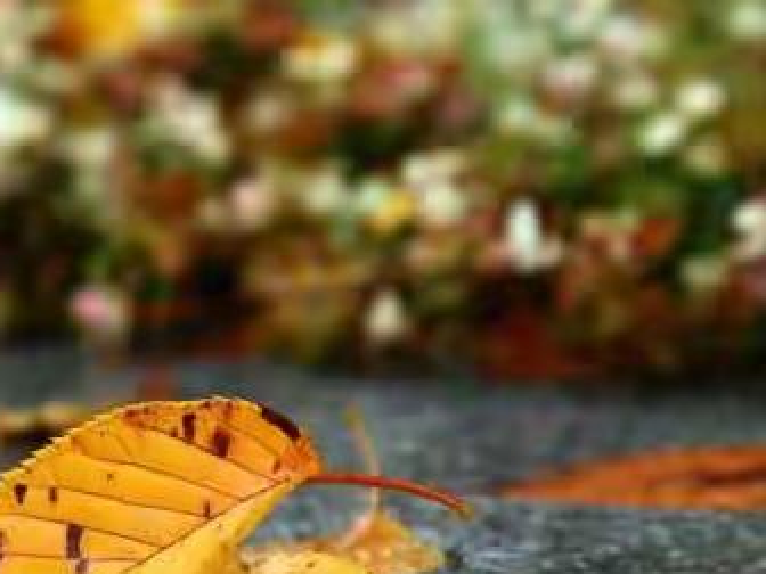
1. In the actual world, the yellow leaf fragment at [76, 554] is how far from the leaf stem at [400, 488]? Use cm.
4.7 cm.
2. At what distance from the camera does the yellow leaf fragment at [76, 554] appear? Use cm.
40.3 cm.
